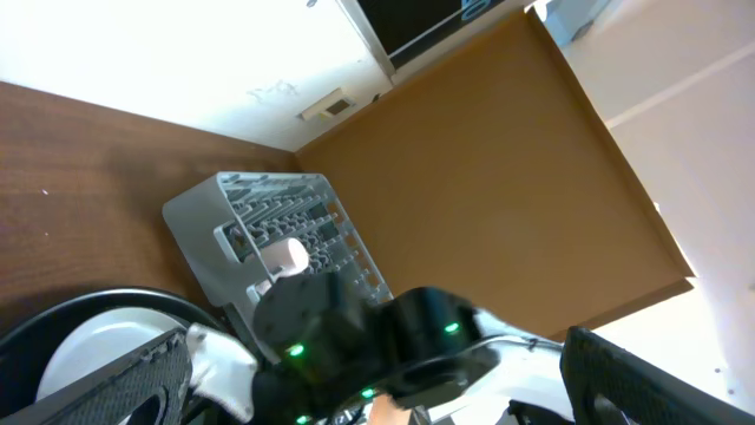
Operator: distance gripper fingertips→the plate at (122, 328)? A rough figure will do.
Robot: 16 in.
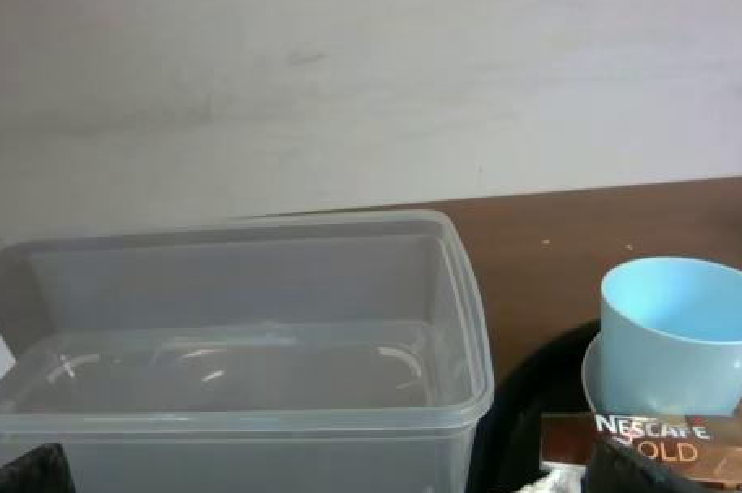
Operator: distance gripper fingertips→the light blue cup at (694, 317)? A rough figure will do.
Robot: 11 in.
